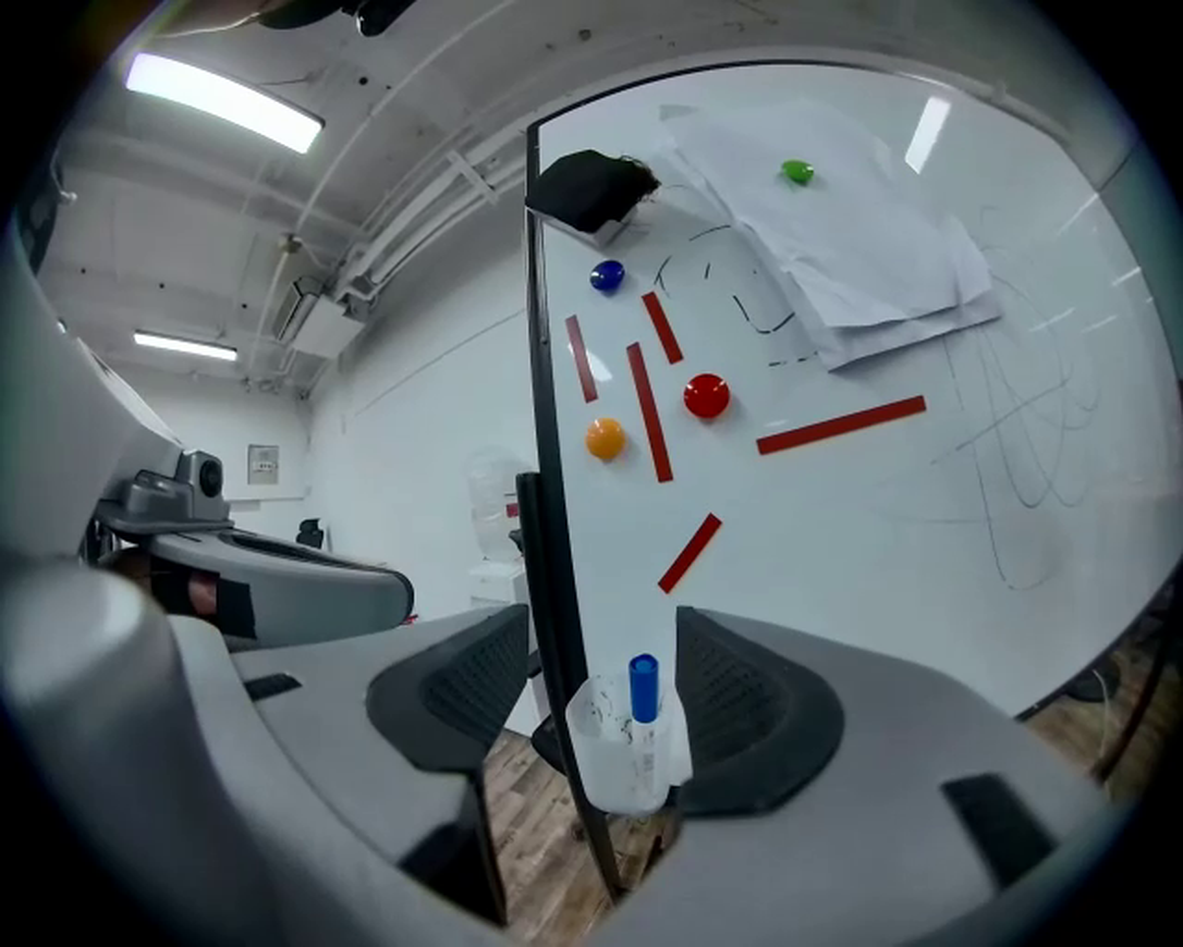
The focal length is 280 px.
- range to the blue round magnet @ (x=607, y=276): 20.0 cm
